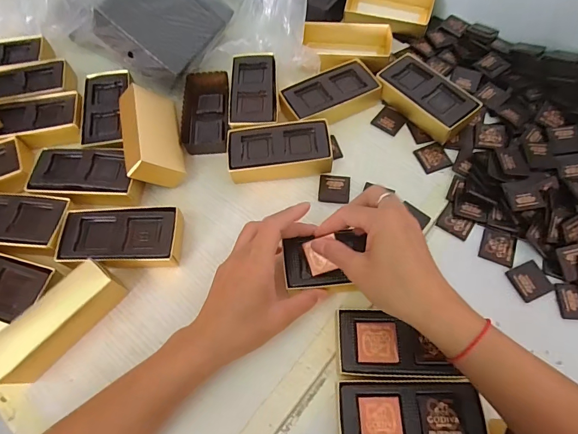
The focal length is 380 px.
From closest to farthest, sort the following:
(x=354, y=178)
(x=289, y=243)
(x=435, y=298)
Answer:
(x=435, y=298) < (x=289, y=243) < (x=354, y=178)

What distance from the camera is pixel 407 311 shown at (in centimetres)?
27.1

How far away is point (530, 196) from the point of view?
1.286 ft

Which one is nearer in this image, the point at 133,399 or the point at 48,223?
the point at 133,399

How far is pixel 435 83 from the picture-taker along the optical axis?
0.45 metres

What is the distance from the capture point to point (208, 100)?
1.610 ft

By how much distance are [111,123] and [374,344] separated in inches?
15.14

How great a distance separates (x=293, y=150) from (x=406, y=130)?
14.9cm

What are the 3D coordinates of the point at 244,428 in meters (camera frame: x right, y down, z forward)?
(-0.038, 0.181, 0.320)

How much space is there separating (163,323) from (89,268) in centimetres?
8.6

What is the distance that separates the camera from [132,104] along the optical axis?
419 millimetres

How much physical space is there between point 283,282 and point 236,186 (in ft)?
0.47

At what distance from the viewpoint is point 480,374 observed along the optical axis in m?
0.25

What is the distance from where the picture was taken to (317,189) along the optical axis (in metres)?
0.43

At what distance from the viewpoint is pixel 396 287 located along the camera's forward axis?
278 mm

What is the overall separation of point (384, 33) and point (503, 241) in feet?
1.04

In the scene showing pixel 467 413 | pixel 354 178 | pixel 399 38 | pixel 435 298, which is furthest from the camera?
pixel 399 38

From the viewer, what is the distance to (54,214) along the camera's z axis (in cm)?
38.5

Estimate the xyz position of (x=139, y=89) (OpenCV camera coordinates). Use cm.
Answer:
(-17.5, -15.0, 44.0)

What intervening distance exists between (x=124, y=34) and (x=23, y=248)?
26.2 centimetres

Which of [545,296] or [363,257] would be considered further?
[545,296]

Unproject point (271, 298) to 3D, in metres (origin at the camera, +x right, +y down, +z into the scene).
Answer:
(-0.015, 0.067, 0.310)
